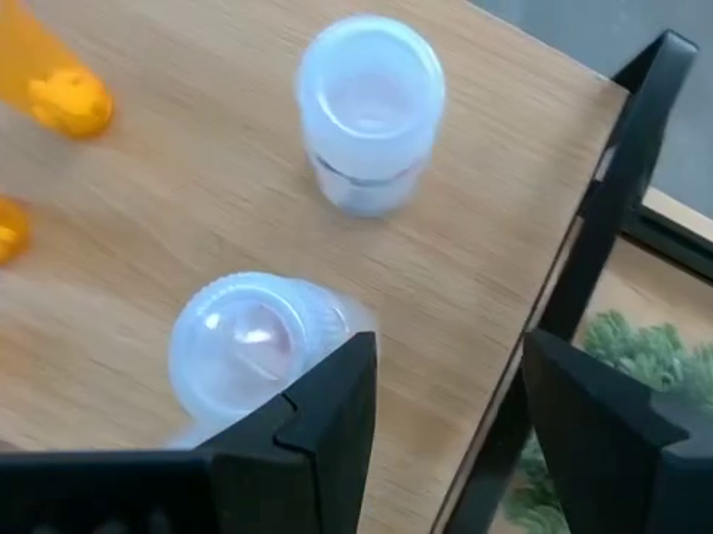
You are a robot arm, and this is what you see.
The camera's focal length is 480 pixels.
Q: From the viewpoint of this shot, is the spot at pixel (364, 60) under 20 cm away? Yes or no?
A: Yes
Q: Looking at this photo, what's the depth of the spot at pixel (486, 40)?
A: Roughly 16.6 cm
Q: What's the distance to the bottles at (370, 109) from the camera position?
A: Roughly 10.9 cm
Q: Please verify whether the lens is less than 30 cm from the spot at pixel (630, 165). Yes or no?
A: Yes
